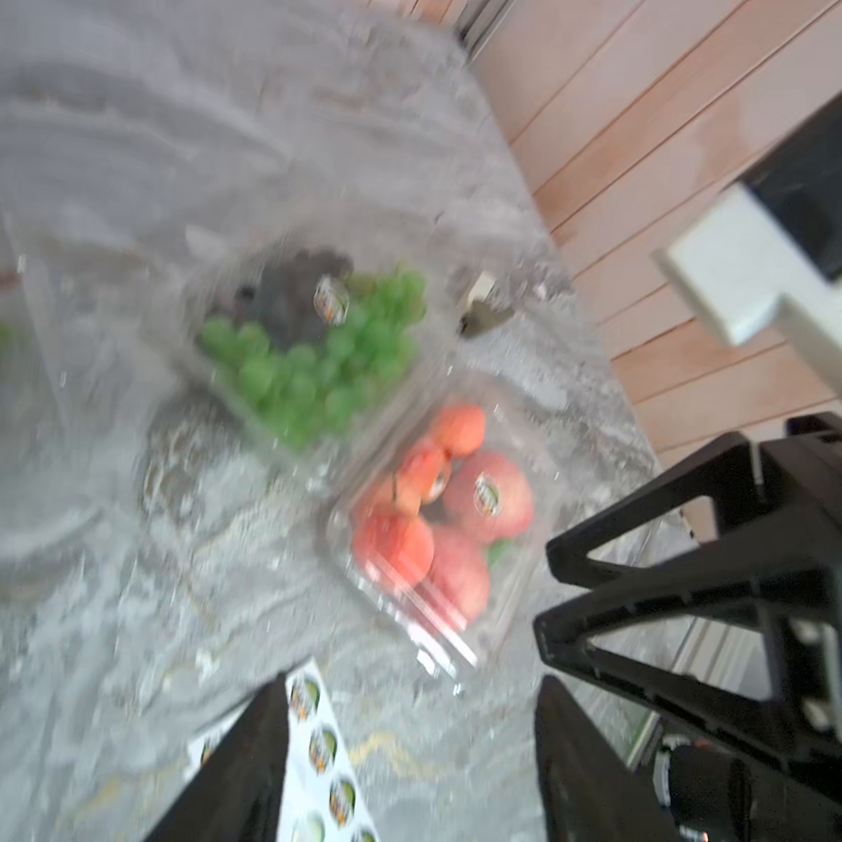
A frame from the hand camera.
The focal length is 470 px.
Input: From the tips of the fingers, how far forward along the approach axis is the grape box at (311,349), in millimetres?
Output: 208 mm.
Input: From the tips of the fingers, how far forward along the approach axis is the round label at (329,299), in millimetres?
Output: 213 mm.
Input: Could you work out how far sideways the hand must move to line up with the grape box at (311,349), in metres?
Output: Left 0.058 m.
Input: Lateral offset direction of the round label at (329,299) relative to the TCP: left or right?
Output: Left.
